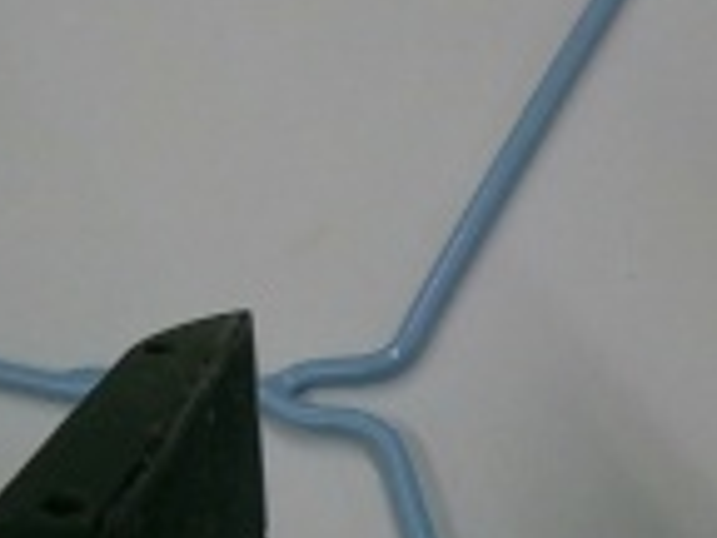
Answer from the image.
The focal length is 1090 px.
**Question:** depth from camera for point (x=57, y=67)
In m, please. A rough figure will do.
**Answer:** 0.22 metres

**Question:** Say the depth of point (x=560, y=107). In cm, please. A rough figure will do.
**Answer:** 19 centimetres

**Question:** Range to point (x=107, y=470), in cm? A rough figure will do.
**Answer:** 7 centimetres

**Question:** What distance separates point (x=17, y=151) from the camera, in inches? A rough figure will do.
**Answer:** 8 inches

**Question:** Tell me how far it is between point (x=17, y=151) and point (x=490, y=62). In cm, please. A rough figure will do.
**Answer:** 9 centimetres

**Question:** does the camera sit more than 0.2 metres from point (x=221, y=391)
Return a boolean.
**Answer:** False

